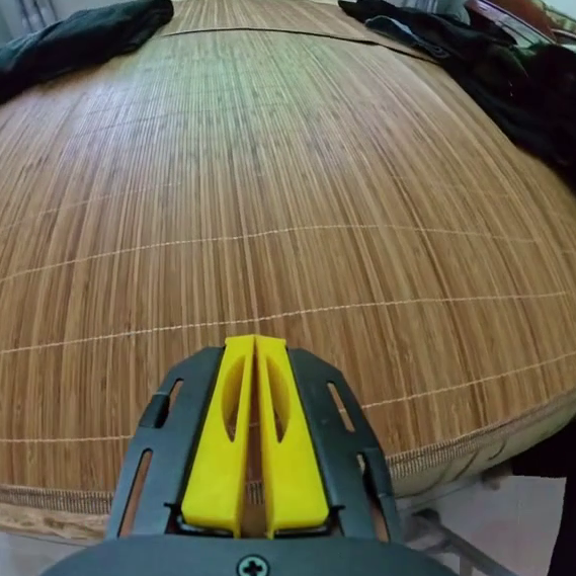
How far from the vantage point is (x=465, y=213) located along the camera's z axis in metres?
0.286

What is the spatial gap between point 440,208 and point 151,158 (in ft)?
0.988

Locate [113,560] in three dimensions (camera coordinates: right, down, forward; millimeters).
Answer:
(-34, 52, 31)

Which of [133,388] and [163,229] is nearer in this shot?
[133,388]

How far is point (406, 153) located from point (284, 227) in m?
0.204

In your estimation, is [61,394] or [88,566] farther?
[61,394]

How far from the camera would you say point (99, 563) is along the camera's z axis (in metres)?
0.030

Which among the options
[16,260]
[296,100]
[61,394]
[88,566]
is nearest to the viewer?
[88,566]

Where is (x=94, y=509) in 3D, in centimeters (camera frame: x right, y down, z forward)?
(-12.2, 13.5, 11.5)

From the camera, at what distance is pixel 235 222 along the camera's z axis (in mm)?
232

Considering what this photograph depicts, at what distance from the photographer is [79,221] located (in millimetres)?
219

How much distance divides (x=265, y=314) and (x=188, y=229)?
97 mm

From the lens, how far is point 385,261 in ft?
0.760

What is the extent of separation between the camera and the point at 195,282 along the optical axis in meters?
0.202

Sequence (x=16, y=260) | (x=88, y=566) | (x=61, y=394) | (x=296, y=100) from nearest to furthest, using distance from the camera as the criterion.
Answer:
(x=88, y=566), (x=61, y=394), (x=16, y=260), (x=296, y=100)

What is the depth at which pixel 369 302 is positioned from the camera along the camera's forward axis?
21.1 cm

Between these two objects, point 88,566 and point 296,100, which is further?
point 296,100

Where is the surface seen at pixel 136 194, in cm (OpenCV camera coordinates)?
(-13.7, -9.2, 23.8)

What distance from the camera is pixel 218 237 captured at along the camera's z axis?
223mm

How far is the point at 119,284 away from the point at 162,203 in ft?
0.277

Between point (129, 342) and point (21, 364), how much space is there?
9.7 cm

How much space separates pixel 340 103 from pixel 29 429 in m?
0.487

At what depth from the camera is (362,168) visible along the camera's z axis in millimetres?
288
